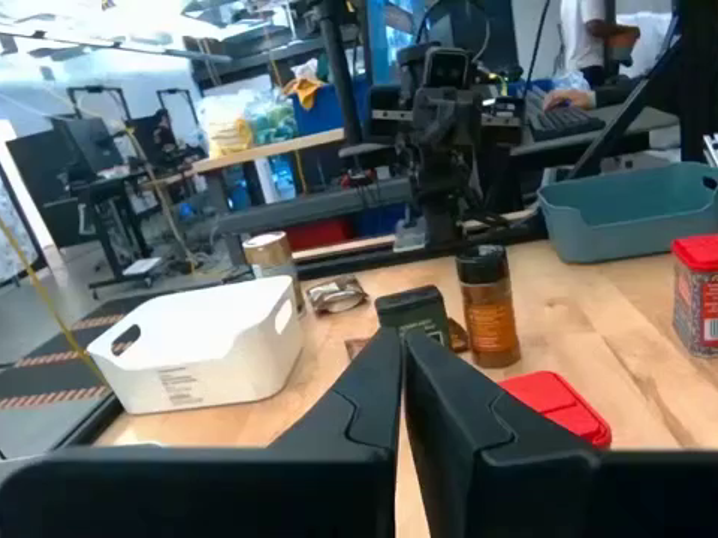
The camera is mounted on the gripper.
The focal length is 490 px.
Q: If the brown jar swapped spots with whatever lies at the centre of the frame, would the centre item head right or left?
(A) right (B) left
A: (A)
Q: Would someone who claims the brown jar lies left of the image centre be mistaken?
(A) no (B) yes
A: (B)
